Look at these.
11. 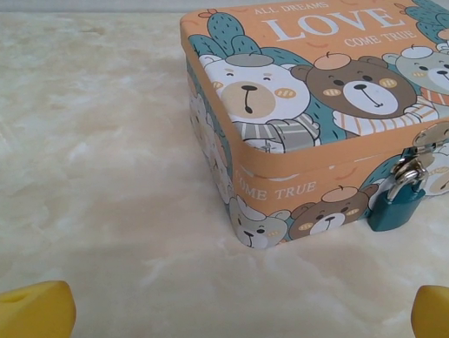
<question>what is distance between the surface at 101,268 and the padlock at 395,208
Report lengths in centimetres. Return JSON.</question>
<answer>{"estimate_cm": 15.3}</answer>
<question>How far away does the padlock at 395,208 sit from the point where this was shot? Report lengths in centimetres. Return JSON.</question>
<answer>{"estimate_cm": 17.2}</answer>
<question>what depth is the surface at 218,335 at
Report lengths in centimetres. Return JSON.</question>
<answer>{"estimate_cm": 14.9}</answer>
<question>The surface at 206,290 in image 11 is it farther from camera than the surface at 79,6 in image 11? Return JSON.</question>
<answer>{"estimate": false}</answer>
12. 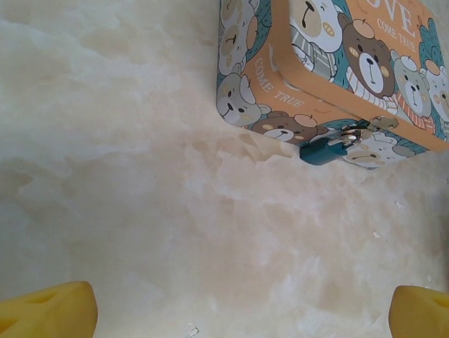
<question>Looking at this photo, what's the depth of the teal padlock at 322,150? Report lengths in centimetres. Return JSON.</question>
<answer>{"estimate_cm": 23.7}</answer>
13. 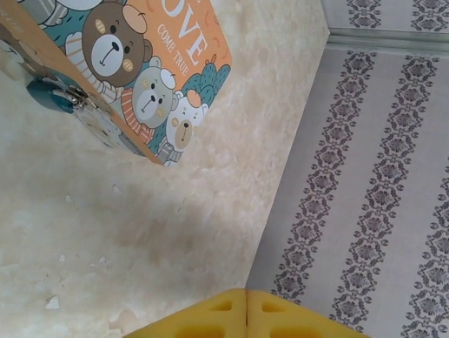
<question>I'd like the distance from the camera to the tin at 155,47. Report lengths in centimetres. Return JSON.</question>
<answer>{"estimate_cm": 24.4}</answer>
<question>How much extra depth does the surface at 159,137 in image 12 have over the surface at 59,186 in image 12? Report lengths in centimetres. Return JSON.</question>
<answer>{"estimate_cm": 3.5}</answer>
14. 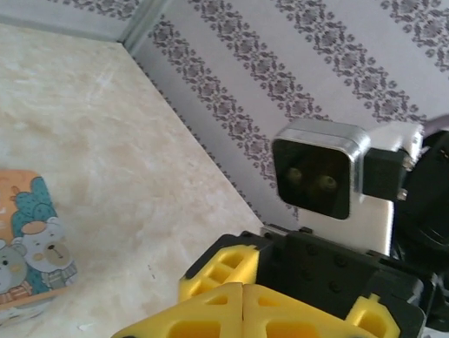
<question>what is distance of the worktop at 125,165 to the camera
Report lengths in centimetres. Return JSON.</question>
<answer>{"estimate_cm": 56.2}</answer>
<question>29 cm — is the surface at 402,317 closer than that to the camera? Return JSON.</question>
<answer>{"estimate": true}</answer>
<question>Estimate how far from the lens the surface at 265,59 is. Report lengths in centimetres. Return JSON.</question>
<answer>{"estimate_cm": 73.5}</answer>
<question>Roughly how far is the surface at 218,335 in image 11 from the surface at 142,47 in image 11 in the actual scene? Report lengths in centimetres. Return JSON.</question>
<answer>{"estimate_cm": 26.8}</answer>
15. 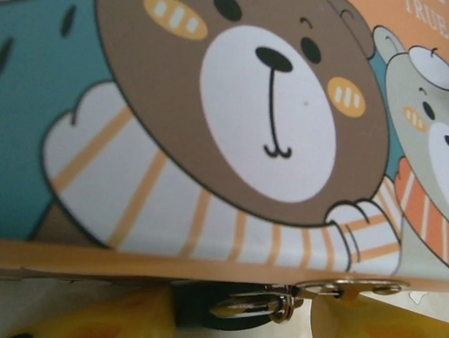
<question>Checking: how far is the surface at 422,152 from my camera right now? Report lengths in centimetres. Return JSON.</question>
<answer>{"estimate_cm": 6.5}</answer>
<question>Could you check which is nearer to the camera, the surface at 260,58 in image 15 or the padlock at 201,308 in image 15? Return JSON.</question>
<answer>{"estimate": "surface at 260,58 in image 15"}</answer>
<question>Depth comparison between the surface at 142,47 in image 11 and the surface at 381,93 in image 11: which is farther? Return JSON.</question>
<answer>{"estimate": "surface at 142,47 in image 11"}</answer>
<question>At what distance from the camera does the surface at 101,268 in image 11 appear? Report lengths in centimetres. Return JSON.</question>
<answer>{"estimate_cm": 17.1}</answer>
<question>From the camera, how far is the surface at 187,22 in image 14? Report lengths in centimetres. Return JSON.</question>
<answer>{"estimate_cm": 80.6}</answer>
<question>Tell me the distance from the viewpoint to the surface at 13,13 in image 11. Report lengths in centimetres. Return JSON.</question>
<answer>{"estimate_cm": 37.2}</answer>
